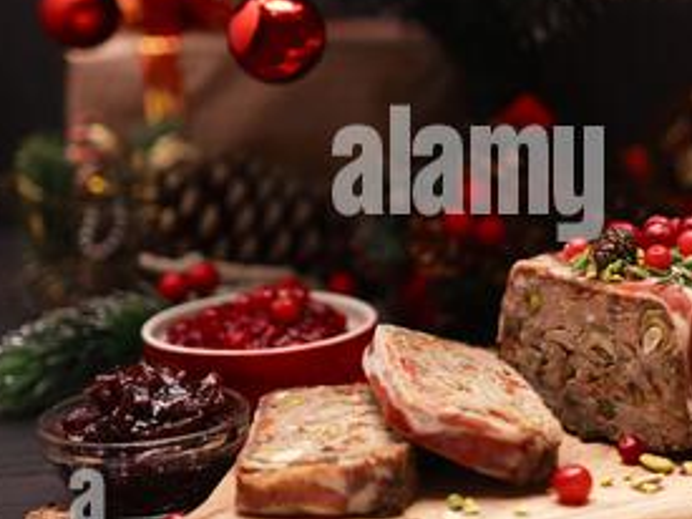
I need to know which is larger in reality, the wrapped gift box at (275, 109) or the pine cone at (242, 215).
Answer:
the wrapped gift box
Which is nearer in depth, the red ceramic bowl at (270, 361) or the wrapped gift box at (275, 109)?
Answer:
the red ceramic bowl
Hey, how wide's the pine cone at (242, 215)?
Answer:
2.0 inches
At what distance from the camera does the pine cone at (242, 215) appear?
Answer:
40.4 inches
From the wrapped gift box at (275, 109), how far is the red ceramic bowl at (270, 361)?
Answer:
10.5 inches
